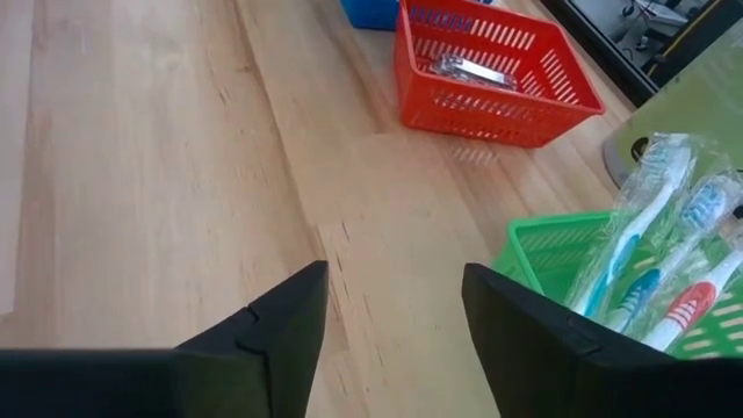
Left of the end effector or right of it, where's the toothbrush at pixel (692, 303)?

Right.

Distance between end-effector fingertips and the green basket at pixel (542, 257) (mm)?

Roughly 149 mm.

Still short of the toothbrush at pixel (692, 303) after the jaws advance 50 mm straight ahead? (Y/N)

Y.

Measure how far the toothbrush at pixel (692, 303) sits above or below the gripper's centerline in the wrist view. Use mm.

Down by 63 mm.

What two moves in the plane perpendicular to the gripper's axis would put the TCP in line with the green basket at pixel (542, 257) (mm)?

Right by 93 mm; down by 49 mm.

